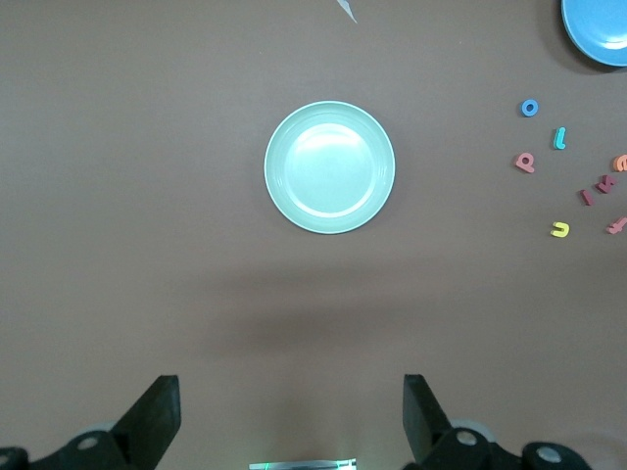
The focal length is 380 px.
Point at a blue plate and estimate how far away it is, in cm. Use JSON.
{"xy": [329, 154], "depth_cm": 59.0}
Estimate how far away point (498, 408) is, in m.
0.675
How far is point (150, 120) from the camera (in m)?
0.581
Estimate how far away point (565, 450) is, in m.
0.095
